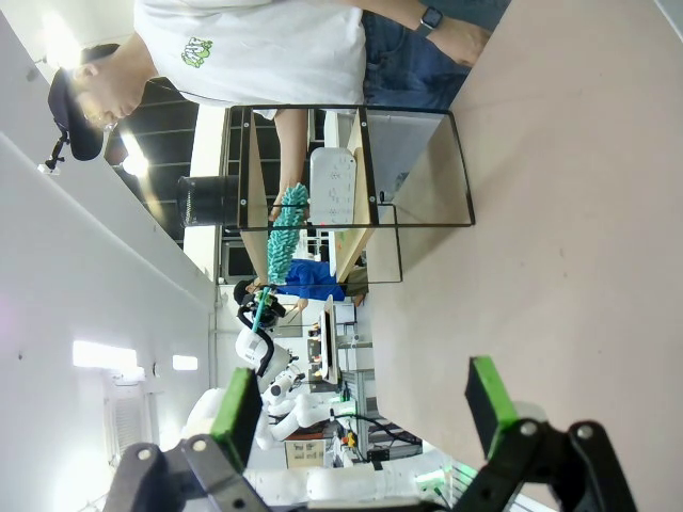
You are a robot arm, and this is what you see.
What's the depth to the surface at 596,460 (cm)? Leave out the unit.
7.8

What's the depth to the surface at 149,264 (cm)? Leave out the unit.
341.4

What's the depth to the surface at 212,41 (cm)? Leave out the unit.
57.1

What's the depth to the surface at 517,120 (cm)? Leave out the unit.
41.1

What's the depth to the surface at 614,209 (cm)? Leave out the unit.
27.1

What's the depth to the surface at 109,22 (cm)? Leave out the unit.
235.7

